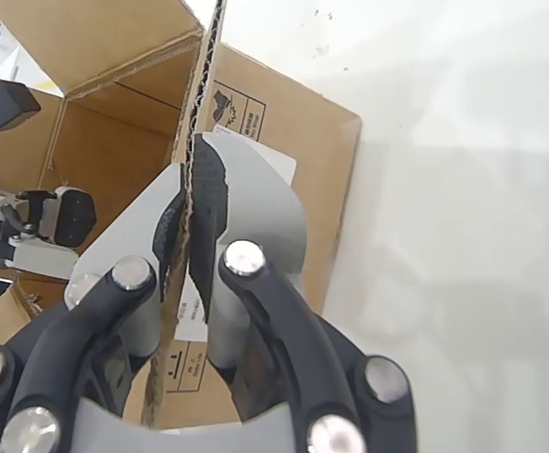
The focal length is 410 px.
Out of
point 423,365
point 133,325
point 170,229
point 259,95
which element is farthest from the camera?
point 423,365

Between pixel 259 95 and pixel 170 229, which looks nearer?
pixel 170 229

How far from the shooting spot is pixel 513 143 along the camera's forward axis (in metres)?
0.254

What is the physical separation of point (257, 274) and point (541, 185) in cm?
21.7

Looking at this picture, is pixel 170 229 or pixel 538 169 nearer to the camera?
pixel 170 229

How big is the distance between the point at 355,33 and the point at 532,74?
0.146 m

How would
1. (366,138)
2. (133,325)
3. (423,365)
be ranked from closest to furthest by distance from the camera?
(133,325)
(423,365)
(366,138)

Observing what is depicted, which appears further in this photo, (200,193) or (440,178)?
(440,178)

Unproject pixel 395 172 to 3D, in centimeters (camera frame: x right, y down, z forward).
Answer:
(8.3, -3.8, 29.9)

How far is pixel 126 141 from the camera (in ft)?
1.297

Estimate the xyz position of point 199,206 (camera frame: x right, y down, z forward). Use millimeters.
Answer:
(-21, -5, 112)

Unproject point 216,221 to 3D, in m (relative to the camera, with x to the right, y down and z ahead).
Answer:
(-0.015, -0.001, 0.101)

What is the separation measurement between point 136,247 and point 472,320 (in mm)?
218

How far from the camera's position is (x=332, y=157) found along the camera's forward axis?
286 mm

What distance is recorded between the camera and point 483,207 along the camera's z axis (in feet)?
0.847

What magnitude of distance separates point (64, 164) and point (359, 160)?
0.274 meters

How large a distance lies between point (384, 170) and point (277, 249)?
226 millimetres

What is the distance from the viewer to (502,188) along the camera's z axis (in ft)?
0.832

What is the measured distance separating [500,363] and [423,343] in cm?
4.0

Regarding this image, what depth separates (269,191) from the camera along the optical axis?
0.102 metres

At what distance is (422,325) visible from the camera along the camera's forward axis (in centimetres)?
27.0

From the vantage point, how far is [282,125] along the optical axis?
24.2 centimetres

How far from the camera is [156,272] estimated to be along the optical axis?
0.090 metres
